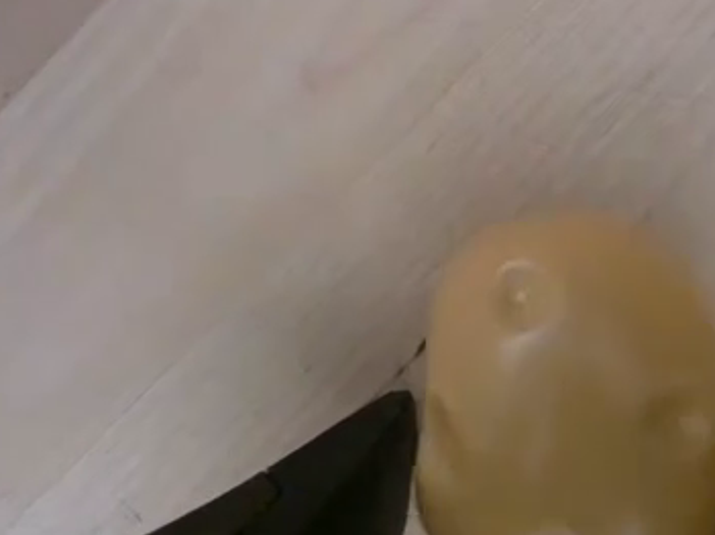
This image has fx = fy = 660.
Measured from the camera, the potato at x=575, y=428 is 2.9 in away.
The Euclidean distance from the potato at x=575, y=428 to the surface at x=489, y=273 measures 0.9 in.
The distance from the camera to the surface at x=402, y=472 is 3.6 in.
The z-distance from the camera to the surface at x=489, y=273 is 3.2 in.
Relative to the camera, the surface at x=273, y=149 sits at a depth of 4.2 in.
Ranking the surface at x=491, y=312 and the surface at x=111, y=338 by depth, the farther comes out as the surface at x=111, y=338.
